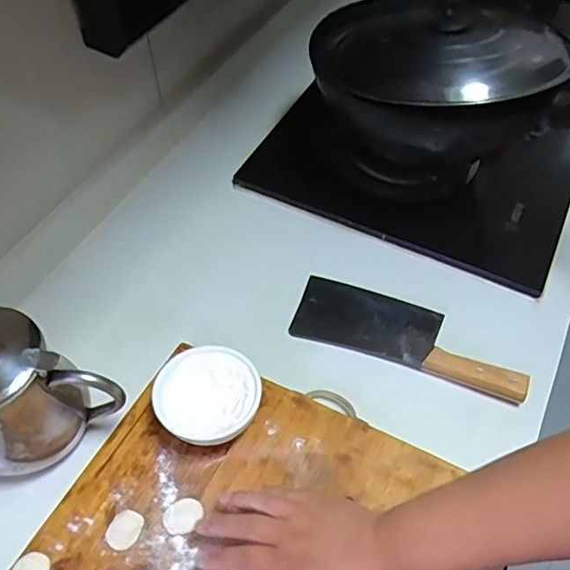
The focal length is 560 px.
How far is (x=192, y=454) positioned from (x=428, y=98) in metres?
0.431

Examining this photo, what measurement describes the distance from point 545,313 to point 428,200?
22.7 centimetres

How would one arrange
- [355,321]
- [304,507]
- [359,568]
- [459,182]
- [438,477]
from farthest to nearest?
1. [459,182]
2. [355,321]
3. [438,477]
4. [304,507]
5. [359,568]

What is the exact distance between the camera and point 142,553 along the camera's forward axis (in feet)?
1.595

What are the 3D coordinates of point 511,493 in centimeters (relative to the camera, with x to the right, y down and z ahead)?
(15.6, 14.3, 36.8)

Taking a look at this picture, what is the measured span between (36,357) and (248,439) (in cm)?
20.7

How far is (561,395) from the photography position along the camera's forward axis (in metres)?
1.757

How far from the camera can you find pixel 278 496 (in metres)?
0.466

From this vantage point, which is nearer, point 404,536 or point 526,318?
point 404,536

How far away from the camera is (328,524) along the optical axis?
442 millimetres

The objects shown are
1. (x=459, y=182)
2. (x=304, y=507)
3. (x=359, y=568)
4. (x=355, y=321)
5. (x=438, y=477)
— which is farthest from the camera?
(x=459, y=182)

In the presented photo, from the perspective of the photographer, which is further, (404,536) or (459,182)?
(459,182)

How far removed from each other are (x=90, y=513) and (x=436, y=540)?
0.310 meters

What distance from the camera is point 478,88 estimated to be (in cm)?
59.1

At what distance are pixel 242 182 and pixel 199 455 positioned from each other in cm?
40.6

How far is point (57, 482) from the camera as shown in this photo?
0.557 meters

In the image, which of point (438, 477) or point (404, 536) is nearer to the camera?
point (404, 536)

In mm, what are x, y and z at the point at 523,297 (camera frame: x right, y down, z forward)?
(299, 16, 689)

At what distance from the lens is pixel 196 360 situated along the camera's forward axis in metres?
0.550

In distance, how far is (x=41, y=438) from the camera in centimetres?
53.2

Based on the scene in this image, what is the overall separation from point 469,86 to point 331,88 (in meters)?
0.156

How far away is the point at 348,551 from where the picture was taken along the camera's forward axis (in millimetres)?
417

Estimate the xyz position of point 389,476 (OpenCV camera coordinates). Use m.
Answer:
(0.101, 0.185, 0.527)
